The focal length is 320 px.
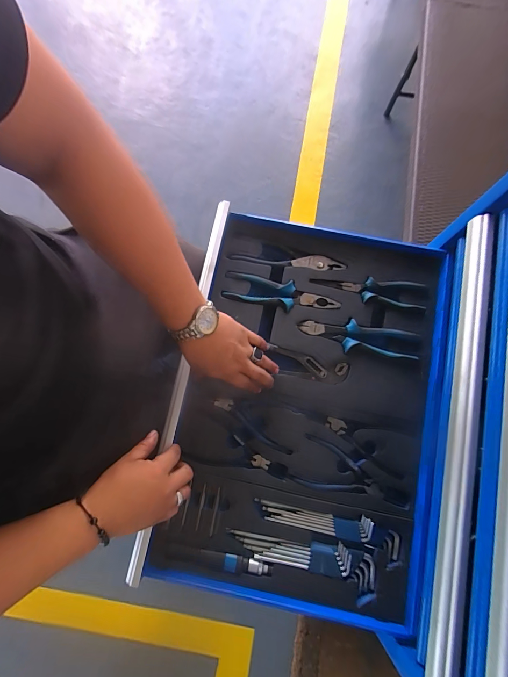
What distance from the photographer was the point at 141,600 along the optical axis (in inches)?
41.53

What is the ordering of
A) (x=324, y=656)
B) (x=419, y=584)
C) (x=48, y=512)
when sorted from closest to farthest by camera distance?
(x=48, y=512), (x=419, y=584), (x=324, y=656)

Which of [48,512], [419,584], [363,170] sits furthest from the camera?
[363,170]

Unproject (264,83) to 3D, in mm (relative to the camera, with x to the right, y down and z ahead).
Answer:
(49, -1227, 1596)

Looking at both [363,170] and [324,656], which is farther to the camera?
[363,170]

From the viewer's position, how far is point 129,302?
46.2cm

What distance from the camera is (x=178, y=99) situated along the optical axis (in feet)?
5.166

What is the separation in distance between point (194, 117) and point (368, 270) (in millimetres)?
1424

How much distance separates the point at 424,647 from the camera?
422 mm

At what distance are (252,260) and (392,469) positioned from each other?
41.3 cm

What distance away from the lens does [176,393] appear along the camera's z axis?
47.1 cm

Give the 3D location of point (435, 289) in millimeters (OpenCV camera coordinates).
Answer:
(303, -80, 555)

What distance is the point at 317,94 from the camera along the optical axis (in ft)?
5.168

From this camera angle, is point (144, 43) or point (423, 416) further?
point (144, 43)

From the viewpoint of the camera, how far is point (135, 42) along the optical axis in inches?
64.29

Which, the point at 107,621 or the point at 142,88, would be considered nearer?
the point at 107,621

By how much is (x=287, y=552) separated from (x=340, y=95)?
1.856m

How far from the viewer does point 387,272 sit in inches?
22.44

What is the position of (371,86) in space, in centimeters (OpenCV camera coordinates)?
(53.5, -114.9, 153.2)

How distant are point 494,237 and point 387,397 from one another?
0.282 m

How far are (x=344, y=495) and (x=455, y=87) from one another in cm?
161.4

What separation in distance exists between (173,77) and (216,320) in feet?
5.680

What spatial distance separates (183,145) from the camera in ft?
5.025
